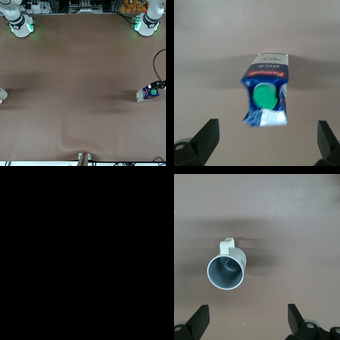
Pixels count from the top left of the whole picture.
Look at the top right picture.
Q: Tell me whether the jaws would still fall short of the milk seen at [265, 95] once pushed 10 centimeters along their axis.
A: Yes B: No
A: B: No
Q: How much should the claw move across and up or down to aim at the milk seen at [265, 95] (cm)?
A: 0.8 centimeters to the left, 1.8 centimeters up
